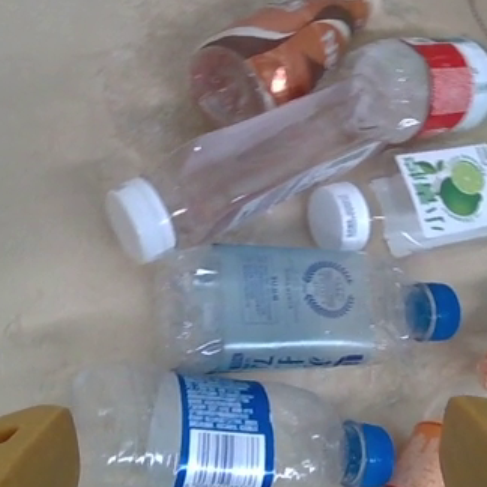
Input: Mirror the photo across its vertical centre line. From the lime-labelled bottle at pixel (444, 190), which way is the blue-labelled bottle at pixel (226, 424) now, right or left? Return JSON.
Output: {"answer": "right"}
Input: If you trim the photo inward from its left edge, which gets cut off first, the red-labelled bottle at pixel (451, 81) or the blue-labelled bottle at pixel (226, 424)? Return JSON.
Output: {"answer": "the blue-labelled bottle"}
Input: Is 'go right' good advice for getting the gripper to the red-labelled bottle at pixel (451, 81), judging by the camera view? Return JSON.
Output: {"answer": "yes"}
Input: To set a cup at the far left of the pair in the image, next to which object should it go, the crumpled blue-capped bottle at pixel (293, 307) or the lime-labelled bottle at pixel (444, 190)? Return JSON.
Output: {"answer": "the crumpled blue-capped bottle"}
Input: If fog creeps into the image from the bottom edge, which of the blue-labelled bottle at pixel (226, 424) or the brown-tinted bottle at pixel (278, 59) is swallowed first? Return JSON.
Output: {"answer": "the blue-labelled bottle"}
